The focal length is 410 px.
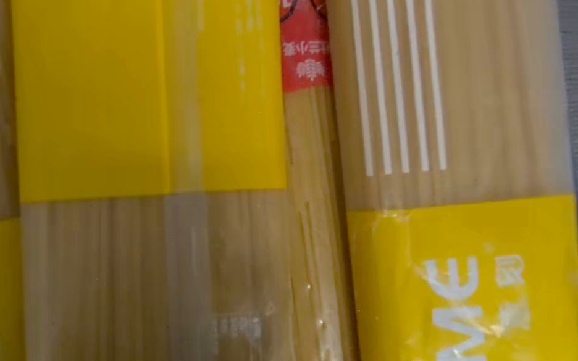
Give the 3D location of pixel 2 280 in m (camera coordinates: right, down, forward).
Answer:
(-0.079, 0.026, 0.100)

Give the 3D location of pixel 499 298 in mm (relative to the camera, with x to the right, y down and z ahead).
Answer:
(60, 34, 141)

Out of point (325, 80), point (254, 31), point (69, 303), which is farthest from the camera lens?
point (325, 80)

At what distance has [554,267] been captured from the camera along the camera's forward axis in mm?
151

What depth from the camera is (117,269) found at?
10.1cm

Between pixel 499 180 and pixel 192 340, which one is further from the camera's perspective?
pixel 499 180

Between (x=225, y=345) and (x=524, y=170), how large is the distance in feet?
0.352

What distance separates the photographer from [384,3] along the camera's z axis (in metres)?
0.135

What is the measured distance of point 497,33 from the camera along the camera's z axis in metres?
0.151

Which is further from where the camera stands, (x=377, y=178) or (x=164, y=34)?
(x=377, y=178)

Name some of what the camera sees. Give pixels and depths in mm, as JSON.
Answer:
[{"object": "red spaghetti pack", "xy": [304, 24], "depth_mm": 141}, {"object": "barcode pack", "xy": [150, 89], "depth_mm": 107}]

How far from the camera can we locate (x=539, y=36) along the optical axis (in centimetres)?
16.0

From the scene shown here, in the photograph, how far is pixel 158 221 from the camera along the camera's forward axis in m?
0.105

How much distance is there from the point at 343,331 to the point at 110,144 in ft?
0.292

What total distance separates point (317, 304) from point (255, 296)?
26mm

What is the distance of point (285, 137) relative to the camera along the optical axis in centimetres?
13.3

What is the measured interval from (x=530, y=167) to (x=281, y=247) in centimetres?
8.5

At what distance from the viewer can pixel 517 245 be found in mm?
146
